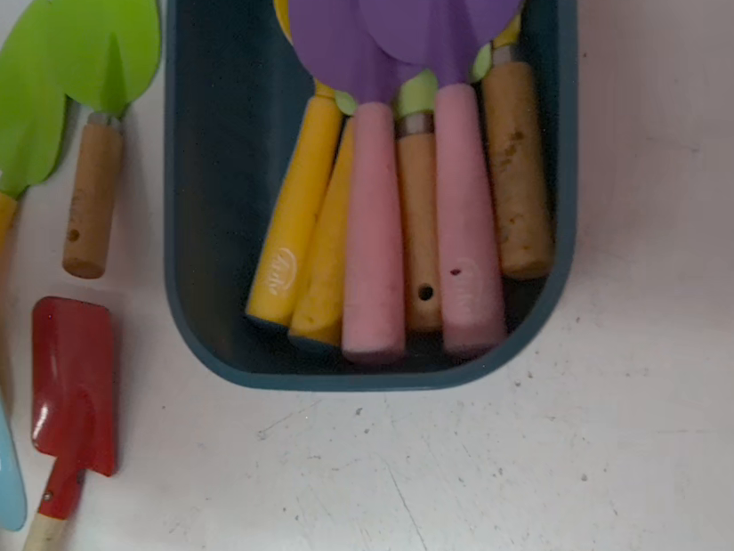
the surface at (617, 171) / the surface at (62, 90) distance:
319 millimeters.
the surface at (143, 44) / the surface at (441, 139) distance:
212 millimeters.
depth of the surface at (64, 404):
343 millimeters.
range to the surface at (477, 339):
230 millimeters.
distance the surface at (105, 333) to the surface at (64, 404):
51 millimeters.
nearer to lens (the surface at (441, 139) / the surface at (143, 44)):
The surface at (441, 139).
